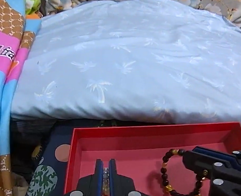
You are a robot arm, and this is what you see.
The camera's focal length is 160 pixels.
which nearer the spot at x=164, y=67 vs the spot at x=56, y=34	The spot at x=164, y=67
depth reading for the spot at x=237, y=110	9.1 in
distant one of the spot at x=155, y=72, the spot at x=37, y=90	The spot at x=155, y=72
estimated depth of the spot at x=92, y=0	31.8 in
